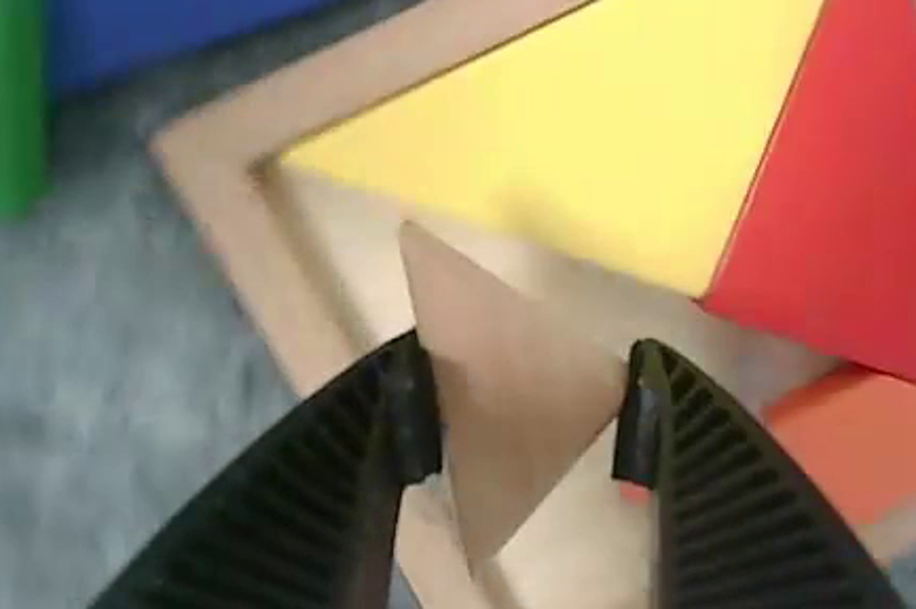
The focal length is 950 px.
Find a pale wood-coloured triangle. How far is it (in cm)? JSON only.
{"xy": [527, 388], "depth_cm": 12.2}
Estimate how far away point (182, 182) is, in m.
0.144
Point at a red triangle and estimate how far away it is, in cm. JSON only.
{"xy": [862, 252], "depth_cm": 15.8}
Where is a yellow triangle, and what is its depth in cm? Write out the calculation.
Pixel: (603, 136)
Opposite edges: (575, 13), (708, 287)
Span in the image = sqrt((708 - 575)**2 + (287 - 13)**2) = 305 px
Actual span ~ 4.8 cm
Depth = focal length * actual span / span in the image = 950 * 4.8 / 305 = 15.0 cm
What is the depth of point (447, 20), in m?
0.143
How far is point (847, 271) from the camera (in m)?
0.158
